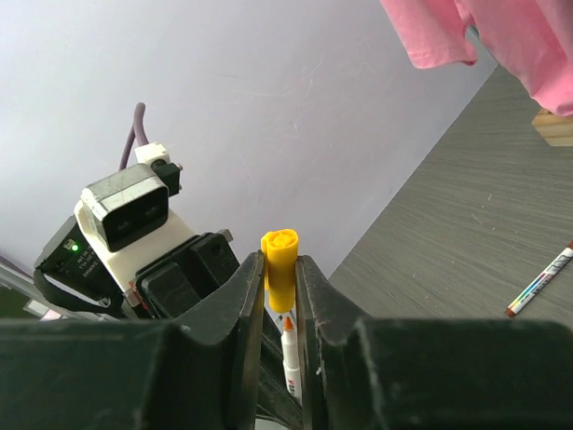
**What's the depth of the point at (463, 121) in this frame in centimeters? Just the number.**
75.9

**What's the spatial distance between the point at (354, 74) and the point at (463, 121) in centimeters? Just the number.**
24.7

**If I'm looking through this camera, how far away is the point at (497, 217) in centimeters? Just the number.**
52.4

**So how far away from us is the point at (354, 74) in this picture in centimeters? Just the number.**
78.2

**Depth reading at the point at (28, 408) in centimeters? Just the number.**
2.9

